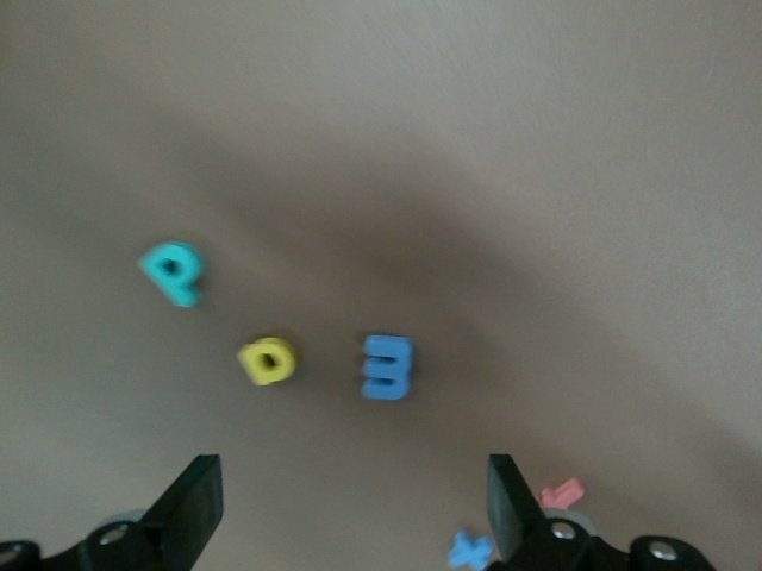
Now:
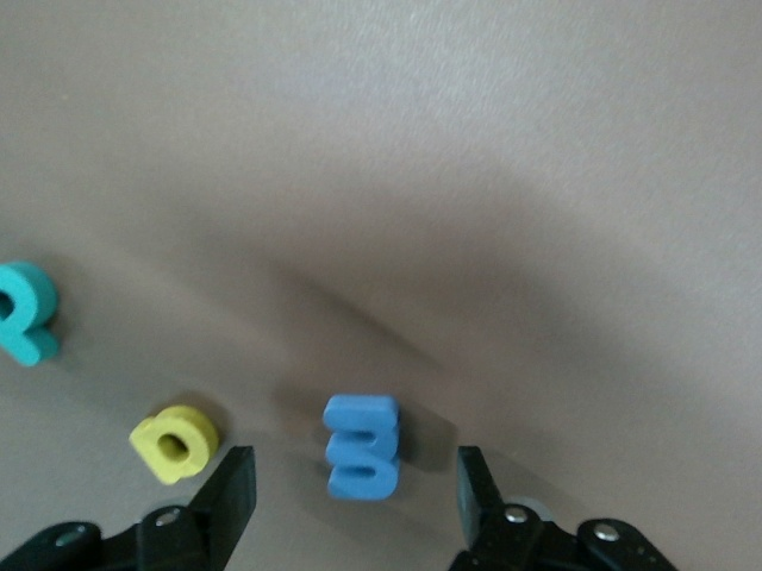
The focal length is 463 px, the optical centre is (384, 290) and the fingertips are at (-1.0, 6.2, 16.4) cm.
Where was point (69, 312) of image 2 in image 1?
[210, 275]
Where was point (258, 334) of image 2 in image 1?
[327, 293]
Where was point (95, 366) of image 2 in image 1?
[224, 310]
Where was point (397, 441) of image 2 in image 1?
[410, 364]
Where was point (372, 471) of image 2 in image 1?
[392, 381]
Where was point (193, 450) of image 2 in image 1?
[280, 364]
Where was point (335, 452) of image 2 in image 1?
[369, 369]
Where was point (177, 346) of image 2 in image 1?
[276, 298]
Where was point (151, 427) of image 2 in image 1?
[256, 349]
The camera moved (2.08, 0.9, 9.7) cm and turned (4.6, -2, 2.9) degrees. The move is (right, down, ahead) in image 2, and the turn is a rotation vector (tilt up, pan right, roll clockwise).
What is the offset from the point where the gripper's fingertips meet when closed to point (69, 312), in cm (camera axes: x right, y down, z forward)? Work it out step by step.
Same point in image 1: (210, 275)
Lens distortion: small
Corrected for the turn = (210, 275) rotated by (-4.6, 2, -2.9) degrees = (228, 320)
Disparity in x = 228 − 69 = 159 px
Pixels from centre = 228 − 384 = -156 px
Depth = (focal length × move right − pixels from centre × move ahead) / disparity = (463 × 2.08 − (-156) × 9.7) / 159 = (963.04 − (-1513.2)) / 159 = 2476.24 / 159 = 15.6 cm
Right of the camera ≈ -10.8 cm
Down from the camera ≈ 0.7 cm
From the fingertips = (right, down, depth) − fingertips = (-10.8, 0.7, 15.6) − (-1.0, 6.2, 16.4) = (-9.8, -5.5, -0.8) cm
Between the fingers? no
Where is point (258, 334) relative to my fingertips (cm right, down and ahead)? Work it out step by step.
Same point in image 1: (327, 293)
Lens distortion: small
Corrected for the turn = (327, 293) rotated by (-4.6, 2, -2.9) degrees = (344, 333)
Disparity in x = 344 − 258 = 86 px
Pixels from centre = 344 − 384 = -40 px
Depth = (focal length × move right − pixels from centre × move ahead) / disparity = (463 × 2.08 − (-40) × 9.7) / 86 = (963.04 − (-388)) / 86 = 1351.04 / 86 = 15.7 cm
Right of the camera = (x − centre x) × depth / focal length = (258 − 384) × 15.7 / 463 = -4.3 cm
Down from the camera = (y − centre y) × depth / focal length = (334 − 290) × 15.7 / 463 = 1.5 cm
From the fingertips = (right, down, depth) − fingertips = (-4.3, 1.5, 15.7) − (-1.0, 6.2, 16.4) = (-3.3, -4.7, -0.7) cm
Between the fingers? no
